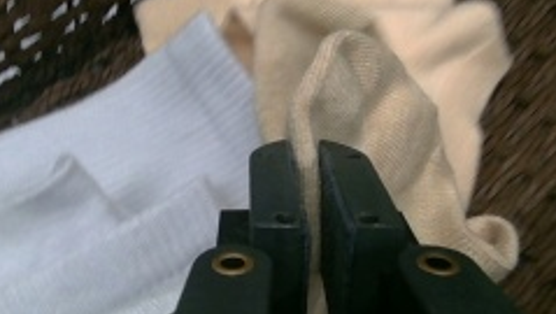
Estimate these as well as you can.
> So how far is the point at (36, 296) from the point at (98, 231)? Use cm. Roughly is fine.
About 3 cm
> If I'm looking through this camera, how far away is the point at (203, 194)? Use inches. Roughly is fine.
About 5 in
